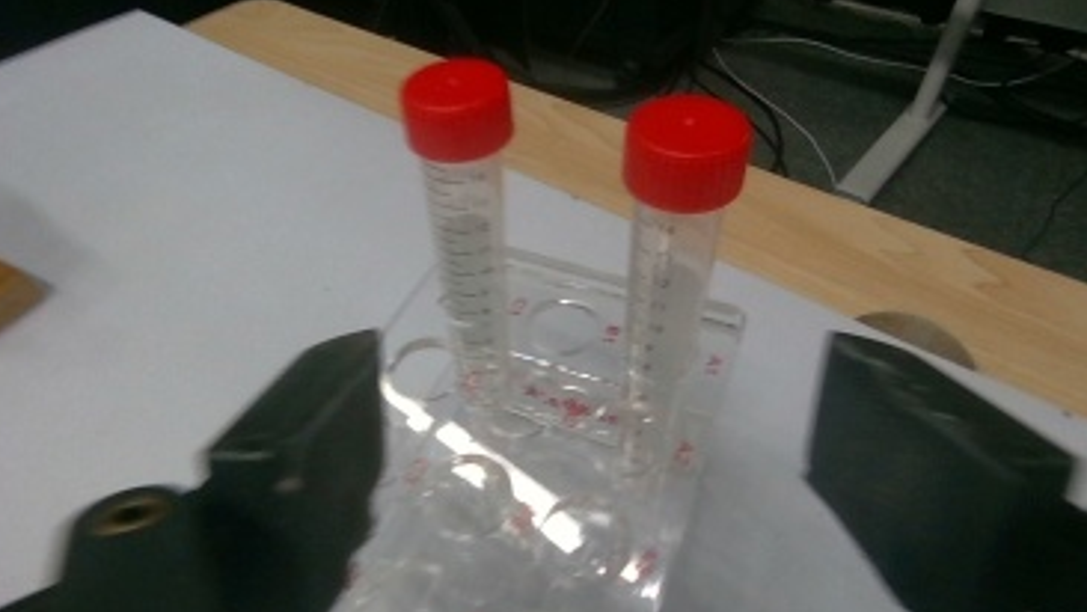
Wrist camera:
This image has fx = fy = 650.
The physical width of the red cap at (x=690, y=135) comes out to 20 millimeters.
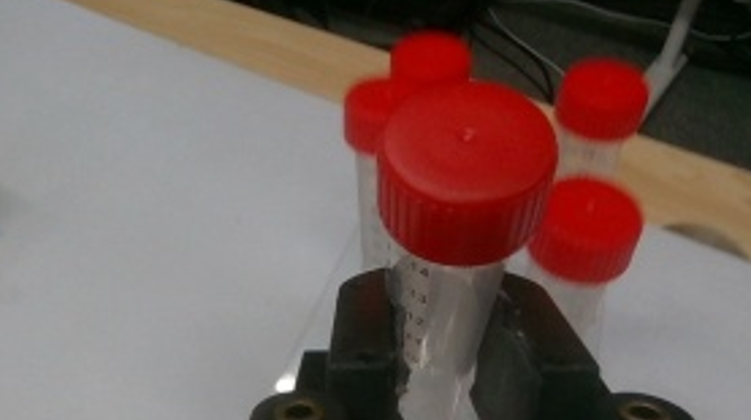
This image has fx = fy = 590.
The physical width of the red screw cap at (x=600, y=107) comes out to 20 millimeters.
